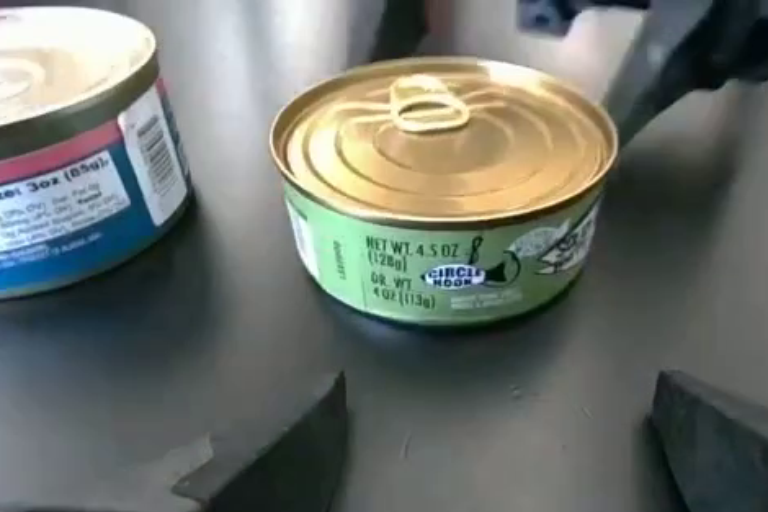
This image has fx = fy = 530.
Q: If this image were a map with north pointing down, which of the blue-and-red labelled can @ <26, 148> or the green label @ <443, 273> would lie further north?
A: the green label
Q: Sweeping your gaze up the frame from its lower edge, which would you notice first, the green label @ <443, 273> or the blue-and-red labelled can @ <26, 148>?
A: the green label
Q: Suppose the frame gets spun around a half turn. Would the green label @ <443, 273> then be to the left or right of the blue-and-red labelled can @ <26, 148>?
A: left
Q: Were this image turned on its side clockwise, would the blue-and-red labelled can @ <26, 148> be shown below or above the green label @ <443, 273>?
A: above
